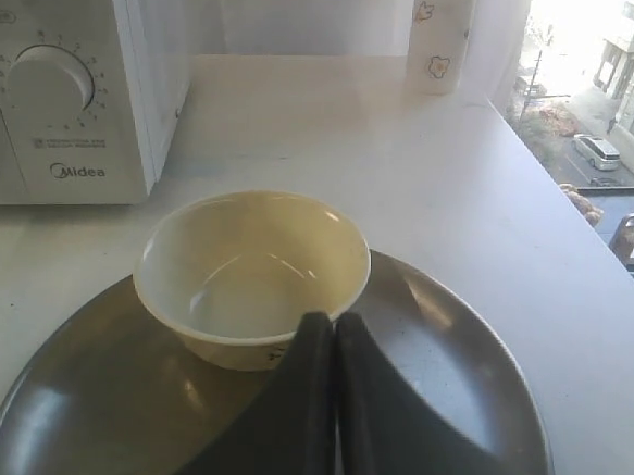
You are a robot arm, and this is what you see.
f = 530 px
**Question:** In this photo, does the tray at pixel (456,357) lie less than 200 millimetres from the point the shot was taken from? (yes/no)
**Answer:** No

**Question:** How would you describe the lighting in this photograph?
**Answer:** Daylight makes the area at the upper right look bright and washed out, while the gripper appears dark.

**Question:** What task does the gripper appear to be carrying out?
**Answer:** Handling a bowl at a round dark plate

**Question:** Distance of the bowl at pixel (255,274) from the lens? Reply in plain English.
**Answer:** The camera is 356 millimetres from the bowl at pixel (255,274).

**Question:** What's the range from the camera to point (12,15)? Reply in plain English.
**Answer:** Roughly 314 millimetres.

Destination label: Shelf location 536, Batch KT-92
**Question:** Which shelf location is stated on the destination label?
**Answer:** Shelf location 536

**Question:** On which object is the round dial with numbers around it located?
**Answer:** On the white Midea appliance

